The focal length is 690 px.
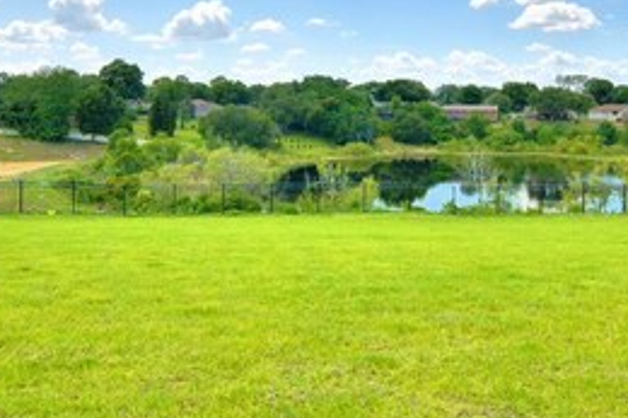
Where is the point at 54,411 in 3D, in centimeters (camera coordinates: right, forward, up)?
(-195, 545, -149)

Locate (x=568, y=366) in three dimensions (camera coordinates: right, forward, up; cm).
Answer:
(232, 655, -139)

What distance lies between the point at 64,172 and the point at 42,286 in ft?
148

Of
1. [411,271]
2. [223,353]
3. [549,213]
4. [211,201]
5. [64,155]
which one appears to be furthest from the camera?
[64,155]

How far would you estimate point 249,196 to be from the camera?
33.2 m

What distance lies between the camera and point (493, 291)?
9428 millimetres

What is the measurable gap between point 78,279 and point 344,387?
18.1ft

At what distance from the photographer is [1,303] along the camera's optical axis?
870cm

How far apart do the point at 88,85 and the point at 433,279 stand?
245 ft

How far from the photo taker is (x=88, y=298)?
29.4ft

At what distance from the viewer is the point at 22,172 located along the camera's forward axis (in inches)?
2195

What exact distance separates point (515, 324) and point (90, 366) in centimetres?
444

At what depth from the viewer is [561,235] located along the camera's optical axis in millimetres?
16663

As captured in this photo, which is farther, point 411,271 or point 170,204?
point 170,204

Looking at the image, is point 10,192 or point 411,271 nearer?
point 411,271

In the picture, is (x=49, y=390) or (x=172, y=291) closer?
(x=49, y=390)

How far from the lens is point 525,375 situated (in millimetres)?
6273

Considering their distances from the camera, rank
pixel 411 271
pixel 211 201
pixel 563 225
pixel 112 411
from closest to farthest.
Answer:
1. pixel 112 411
2. pixel 411 271
3. pixel 563 225
4. pixel 211 201

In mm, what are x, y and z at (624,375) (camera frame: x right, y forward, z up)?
(2718, 6318, -1425)

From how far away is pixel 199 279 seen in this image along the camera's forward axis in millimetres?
10108

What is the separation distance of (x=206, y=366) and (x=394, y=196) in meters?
39.2

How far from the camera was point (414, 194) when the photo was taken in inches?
1888

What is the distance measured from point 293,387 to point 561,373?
2.39 m
